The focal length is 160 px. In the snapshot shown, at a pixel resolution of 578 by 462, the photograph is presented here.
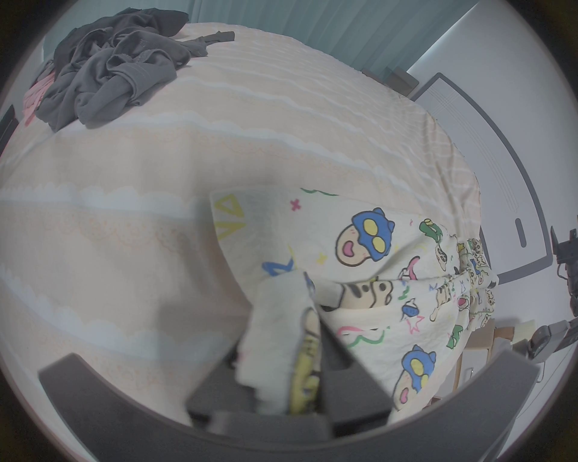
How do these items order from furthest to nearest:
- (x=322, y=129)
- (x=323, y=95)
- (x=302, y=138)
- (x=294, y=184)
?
(x=323, y=95) > (x=322, y=129) > (x=302, y=138) > (x=294, y=184)

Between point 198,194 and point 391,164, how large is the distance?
0.799 ft

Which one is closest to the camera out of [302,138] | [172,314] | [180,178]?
[172,314]

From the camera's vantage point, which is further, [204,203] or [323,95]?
[323,95]

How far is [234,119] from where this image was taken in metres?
0.113

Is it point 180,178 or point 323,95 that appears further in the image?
point 323,95

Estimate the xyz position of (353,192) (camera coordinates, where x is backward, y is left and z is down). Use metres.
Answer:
(-0.132, -0.058, -0.035)

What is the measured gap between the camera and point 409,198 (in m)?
0.179

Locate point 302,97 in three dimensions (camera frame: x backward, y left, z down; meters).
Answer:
(-0.173, -0.019, -0.183)

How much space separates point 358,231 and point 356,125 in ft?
0.593

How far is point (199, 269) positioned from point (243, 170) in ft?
0.224

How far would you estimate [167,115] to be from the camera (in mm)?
91

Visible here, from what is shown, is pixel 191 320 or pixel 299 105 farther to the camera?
pixel 299 105

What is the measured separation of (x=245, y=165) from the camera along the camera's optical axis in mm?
101

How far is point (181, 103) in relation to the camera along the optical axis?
0.328 feet

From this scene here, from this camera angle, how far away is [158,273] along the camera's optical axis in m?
0.062

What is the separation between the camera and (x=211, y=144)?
0.318 feet

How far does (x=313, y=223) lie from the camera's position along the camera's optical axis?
10.4cm

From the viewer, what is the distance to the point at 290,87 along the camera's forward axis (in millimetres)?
173

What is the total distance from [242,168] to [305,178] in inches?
1.87

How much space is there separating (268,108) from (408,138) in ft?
1.370

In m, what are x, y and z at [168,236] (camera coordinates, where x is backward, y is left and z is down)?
(-0.069, 0.063, 0.003)

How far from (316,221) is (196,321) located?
90 mm
